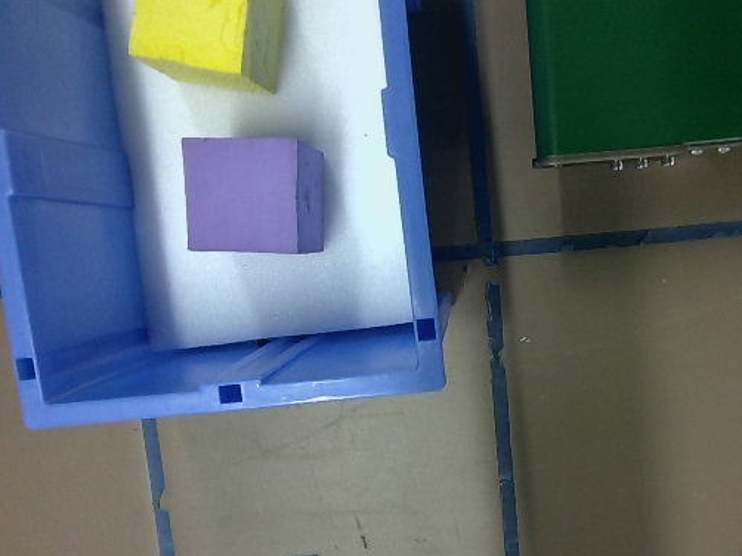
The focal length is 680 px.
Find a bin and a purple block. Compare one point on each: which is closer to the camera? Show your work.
Bin: pixel (219, 389), depth ≈ 32.2 cm
Purple block: pixel (250, 192), depth ≈ 35.6 cm
Depths: 32.2 < 35.6
Closer: bin
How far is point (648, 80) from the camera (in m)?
0.369
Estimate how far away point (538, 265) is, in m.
0.452
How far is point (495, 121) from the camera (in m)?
0.440
